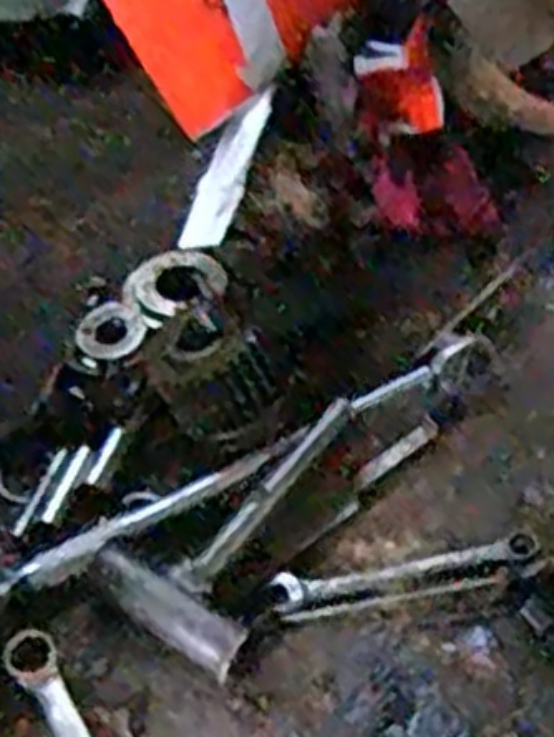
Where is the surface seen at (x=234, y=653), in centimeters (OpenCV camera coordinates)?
(-3.1, 21.2, 84.3)

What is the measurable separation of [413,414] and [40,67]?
661 millimetres

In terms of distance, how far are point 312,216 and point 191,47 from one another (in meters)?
0.25

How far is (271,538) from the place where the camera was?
91.1 cm

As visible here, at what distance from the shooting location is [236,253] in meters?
1.12

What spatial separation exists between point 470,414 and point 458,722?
0.29 metres

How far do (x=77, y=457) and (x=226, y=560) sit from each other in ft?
0.57

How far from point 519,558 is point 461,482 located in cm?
11.1

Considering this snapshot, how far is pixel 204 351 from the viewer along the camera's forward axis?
0.97m

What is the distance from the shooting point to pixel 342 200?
1174 millimetres

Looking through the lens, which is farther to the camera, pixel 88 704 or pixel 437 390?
pixel 437 390

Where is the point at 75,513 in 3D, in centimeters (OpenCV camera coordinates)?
(-16.7, 12.2, 96.6)

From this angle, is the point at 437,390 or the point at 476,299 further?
the point at 476,299

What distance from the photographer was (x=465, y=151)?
121.3 centimetres

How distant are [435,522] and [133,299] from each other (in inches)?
14.39

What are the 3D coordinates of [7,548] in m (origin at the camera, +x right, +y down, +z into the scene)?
(-0.226, 0.153, 0.979)

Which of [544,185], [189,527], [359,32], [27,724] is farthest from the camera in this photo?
[544,185]

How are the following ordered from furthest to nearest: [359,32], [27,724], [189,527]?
[359,32] > [189,527] > [27,724]

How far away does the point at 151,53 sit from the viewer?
36.76 inches

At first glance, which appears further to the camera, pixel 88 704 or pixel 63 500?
pixel 63 500

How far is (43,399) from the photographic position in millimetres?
1017

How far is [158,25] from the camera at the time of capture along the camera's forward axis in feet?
3.06

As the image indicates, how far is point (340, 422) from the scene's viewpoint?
0.95 m
